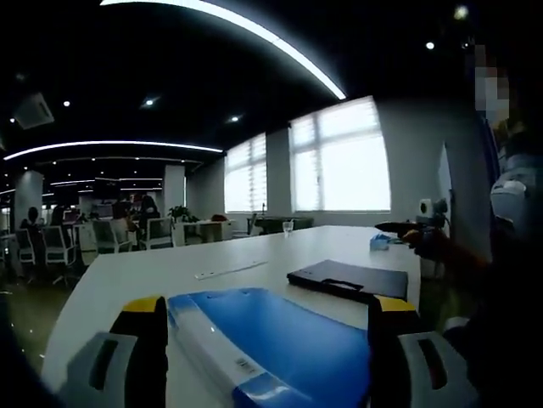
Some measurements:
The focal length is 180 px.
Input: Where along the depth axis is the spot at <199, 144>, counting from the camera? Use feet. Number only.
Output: 14.0
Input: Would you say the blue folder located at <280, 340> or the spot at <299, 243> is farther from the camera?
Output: spot at <299, 243>
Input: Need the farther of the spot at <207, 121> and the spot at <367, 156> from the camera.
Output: spot at <207, 121>
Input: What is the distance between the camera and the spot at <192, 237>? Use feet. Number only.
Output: 12.4
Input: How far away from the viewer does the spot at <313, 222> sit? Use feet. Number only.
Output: 10.0
